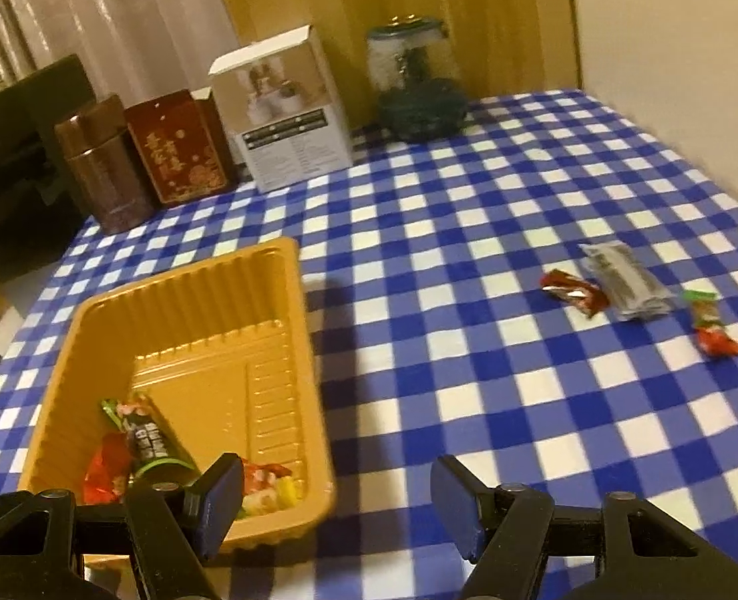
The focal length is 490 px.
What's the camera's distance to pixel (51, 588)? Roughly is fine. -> Maybe 5 cm.
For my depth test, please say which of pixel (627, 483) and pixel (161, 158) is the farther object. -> Pixel (161, 158).
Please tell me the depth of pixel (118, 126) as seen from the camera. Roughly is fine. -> 61 cm, roughly.
